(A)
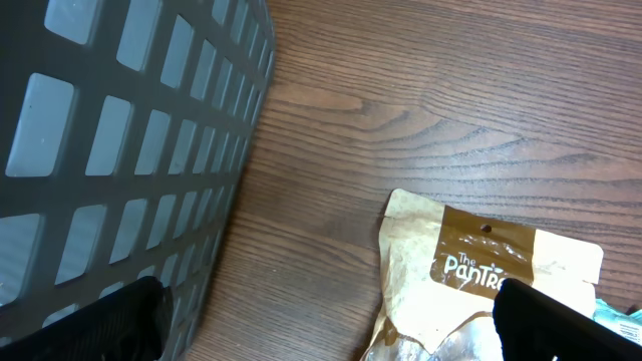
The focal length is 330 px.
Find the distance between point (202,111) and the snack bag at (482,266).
about 21.4 centimetres
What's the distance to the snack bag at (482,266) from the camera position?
about 23.5 centimetres
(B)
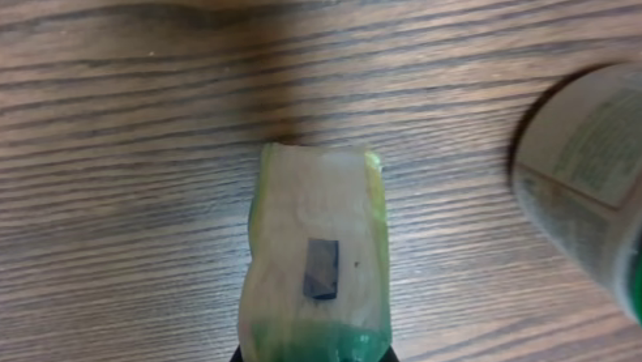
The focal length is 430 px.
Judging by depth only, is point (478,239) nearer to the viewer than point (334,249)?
nope
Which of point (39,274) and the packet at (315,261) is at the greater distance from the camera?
point (39,274)
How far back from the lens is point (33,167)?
about 14.1 centimetres
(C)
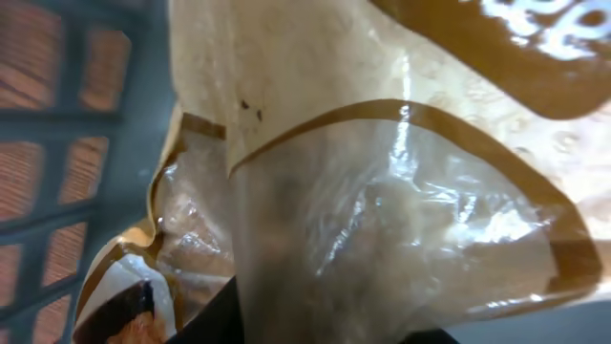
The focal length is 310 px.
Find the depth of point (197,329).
about 5.9 centimetres
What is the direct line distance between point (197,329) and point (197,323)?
about 0.2 centimetres
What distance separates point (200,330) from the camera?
about 5.9 centimetres
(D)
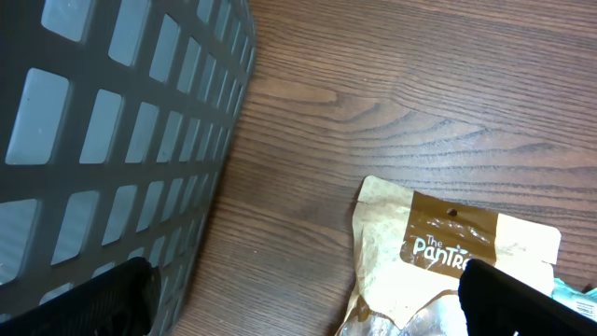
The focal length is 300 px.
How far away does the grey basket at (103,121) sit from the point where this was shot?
about 11.0 centimetres
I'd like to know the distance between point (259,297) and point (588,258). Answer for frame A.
about 26.3 centimetres
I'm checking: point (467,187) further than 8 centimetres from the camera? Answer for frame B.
yep
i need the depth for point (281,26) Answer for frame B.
about 13.0 centimetres
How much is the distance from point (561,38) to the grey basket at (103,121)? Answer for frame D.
about 33.4 centimetres
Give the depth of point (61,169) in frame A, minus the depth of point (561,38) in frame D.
-15.6 centimetres
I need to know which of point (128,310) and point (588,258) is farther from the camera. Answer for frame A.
point (588,258)
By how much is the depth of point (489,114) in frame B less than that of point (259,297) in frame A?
14.2 centimetres
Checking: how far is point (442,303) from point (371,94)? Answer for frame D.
about 18.1 centimetres
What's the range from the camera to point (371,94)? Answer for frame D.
about 27.3 centimetres
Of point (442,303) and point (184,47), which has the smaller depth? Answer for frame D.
point (184,47)
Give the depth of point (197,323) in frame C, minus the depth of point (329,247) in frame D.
-21.9 centimetres
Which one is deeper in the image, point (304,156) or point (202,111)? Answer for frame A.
point (304,156)
